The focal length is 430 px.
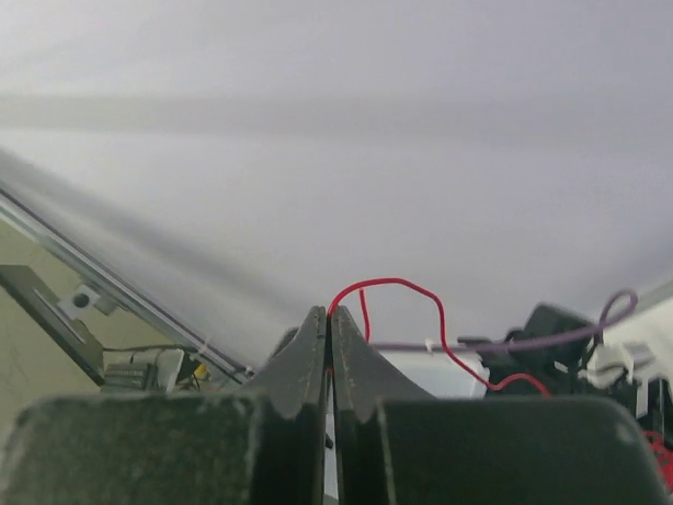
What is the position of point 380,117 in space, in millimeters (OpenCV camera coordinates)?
(60, -182, 580)

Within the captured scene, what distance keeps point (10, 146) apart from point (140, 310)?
0.31m

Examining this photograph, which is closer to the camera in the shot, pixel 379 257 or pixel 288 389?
pixel 288 389

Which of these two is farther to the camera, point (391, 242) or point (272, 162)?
point (391, 242)

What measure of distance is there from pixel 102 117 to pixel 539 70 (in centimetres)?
58.6

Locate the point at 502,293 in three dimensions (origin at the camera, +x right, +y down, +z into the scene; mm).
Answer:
(282, 69, 725)

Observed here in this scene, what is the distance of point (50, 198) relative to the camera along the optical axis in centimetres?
64.7

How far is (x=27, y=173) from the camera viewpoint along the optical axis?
0.63m

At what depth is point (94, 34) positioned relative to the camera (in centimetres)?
53.7

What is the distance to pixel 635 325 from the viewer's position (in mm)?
650

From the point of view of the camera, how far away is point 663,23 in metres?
0.52

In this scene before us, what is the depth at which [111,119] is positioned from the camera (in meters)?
0.59

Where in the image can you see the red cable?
(403, 282)

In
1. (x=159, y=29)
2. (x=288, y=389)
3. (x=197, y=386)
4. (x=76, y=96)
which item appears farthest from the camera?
(x=197, y=386)

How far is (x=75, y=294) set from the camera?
0.68 metres

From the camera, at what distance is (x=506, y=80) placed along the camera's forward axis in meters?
0.56

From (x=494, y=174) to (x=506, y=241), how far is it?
0.384 feet

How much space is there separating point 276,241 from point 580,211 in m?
0.47
